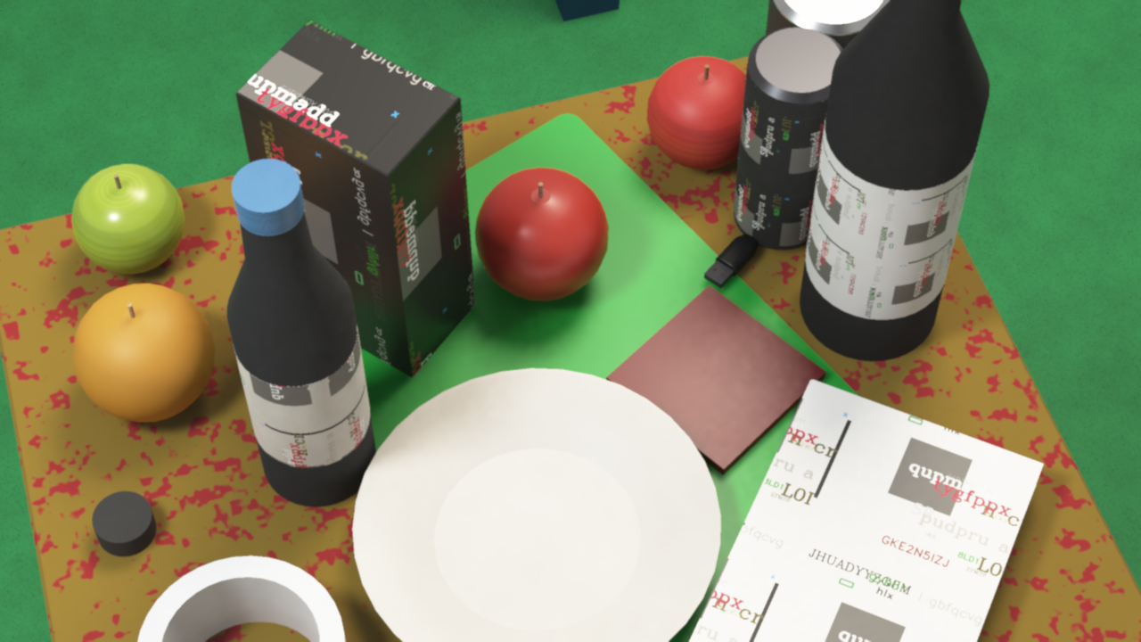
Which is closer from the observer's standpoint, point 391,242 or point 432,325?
point 391,242

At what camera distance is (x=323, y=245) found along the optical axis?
1.095 meters

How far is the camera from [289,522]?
109.8 cm

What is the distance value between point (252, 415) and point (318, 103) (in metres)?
0.158

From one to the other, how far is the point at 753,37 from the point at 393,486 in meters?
1.532

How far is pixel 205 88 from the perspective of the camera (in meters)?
2.489

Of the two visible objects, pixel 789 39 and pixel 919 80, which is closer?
pixel 919 80

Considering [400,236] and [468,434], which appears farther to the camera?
[468,434]

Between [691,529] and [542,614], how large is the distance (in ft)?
0.287

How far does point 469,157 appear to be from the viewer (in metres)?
1.236

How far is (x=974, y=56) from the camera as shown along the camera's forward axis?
99.8 cm

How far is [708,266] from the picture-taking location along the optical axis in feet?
3.899

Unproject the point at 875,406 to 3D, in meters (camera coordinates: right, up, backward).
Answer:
(0.160, -0.045, -1.108)

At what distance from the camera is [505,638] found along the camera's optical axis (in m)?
1.049

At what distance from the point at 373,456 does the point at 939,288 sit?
0.313 metres

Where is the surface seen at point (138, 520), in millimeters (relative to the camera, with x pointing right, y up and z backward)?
(-221, -102, -1082)

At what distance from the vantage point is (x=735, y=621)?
103.8 cm
